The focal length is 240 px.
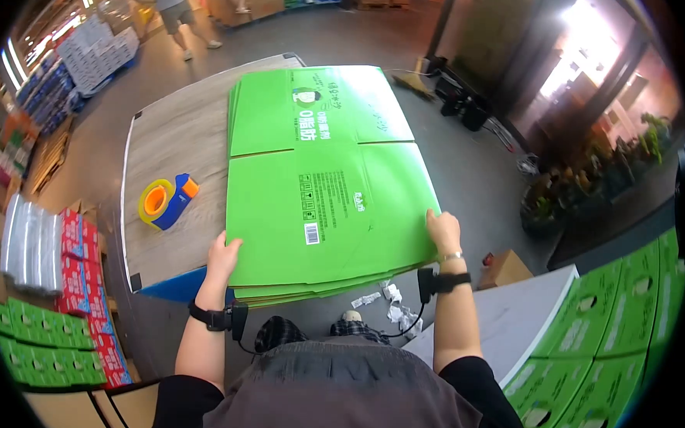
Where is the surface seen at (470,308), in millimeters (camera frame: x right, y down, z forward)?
(222, 165, 345)

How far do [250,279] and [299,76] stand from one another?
62.0 cm

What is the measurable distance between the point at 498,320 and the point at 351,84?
972mm

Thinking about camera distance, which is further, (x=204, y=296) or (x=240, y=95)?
(x=240, y=95)

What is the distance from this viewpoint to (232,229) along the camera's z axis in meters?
0.448

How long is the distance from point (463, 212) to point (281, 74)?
1575 millimetres

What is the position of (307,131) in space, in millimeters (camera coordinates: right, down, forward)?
(-87, -208, 567)

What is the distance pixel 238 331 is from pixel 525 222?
2184mm

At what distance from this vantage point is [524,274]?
120.0 centimetres

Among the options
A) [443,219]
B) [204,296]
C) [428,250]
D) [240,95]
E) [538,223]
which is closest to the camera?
[204,296]

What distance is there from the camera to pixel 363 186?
1.706 ft

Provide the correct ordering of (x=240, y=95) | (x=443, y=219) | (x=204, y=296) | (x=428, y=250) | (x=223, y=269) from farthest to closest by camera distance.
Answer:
1. (x=240, y=95)
2. (x=428, y=250)
3. (x=443, y=219)
4. (x=223, y=269)
5. (x=204, y=296)

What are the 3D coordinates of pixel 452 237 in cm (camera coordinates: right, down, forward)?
(20.9, 4.6, 41.5)

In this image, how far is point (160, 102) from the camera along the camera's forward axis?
2.026ft

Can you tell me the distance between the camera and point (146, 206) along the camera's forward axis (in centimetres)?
43.1

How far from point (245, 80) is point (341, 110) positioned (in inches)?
13.62

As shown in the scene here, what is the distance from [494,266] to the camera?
4.278ft

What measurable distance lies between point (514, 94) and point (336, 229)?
2.774 m

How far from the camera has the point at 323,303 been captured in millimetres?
1172

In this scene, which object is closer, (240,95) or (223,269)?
(223,269)

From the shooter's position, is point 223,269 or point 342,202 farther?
point 342,202

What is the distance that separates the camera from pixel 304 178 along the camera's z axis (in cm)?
51.5

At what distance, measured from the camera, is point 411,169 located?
55.2cm
